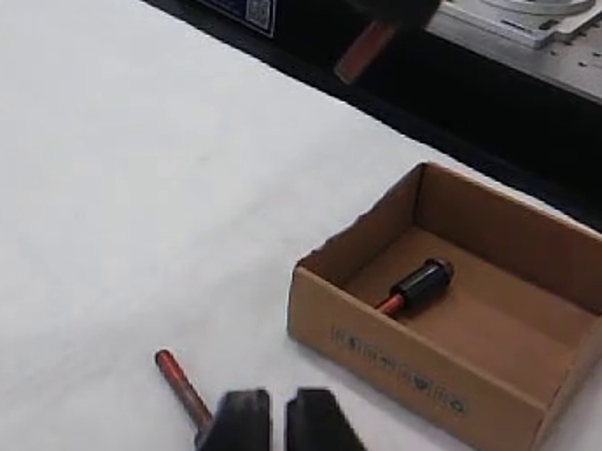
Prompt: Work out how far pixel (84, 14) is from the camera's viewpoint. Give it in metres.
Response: Roughly 0.801 m from the viewpoint.

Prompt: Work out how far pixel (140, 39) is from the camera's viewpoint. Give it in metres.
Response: Roughly 0.774 m from the viewpoint.

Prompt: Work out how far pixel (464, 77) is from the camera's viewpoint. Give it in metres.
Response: Roughly 0.717 m from the viewpoint.

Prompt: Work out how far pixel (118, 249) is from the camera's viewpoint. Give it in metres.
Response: Roughly 0.548 m from the viewpoint.

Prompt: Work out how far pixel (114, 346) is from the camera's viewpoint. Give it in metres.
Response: Roughly 0.481 m from the viewpoint.

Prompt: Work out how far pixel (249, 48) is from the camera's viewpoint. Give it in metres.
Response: Roughly 0.789 m from the viewpoint.

